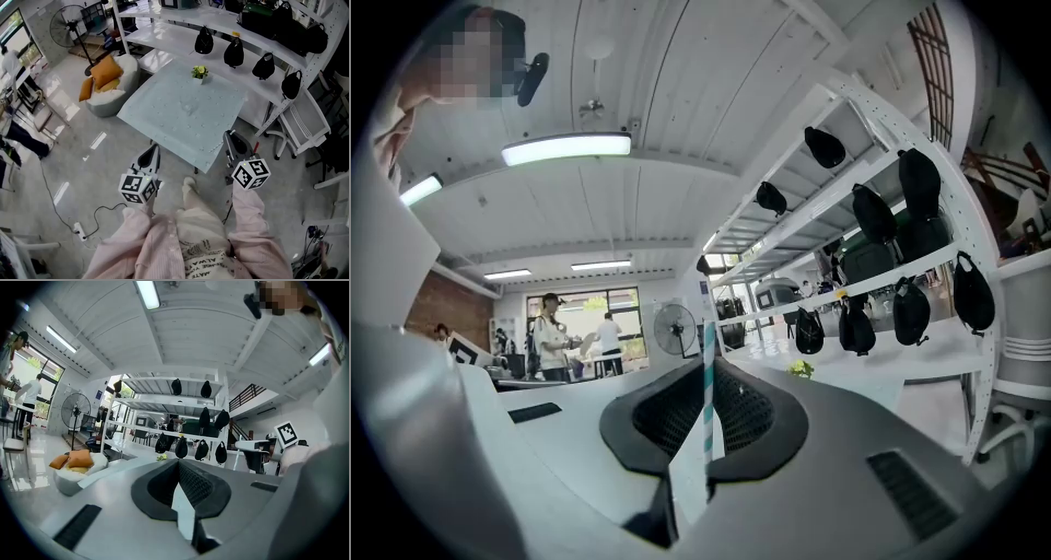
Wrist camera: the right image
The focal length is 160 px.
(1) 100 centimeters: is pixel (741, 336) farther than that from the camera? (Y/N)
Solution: Y.
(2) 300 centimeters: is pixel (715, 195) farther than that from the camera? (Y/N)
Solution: N.
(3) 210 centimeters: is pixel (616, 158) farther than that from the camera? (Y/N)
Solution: N.
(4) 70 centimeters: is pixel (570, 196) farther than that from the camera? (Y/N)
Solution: Y.
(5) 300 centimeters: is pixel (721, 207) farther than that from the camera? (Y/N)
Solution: N.
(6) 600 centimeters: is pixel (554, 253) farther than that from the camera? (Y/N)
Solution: N.
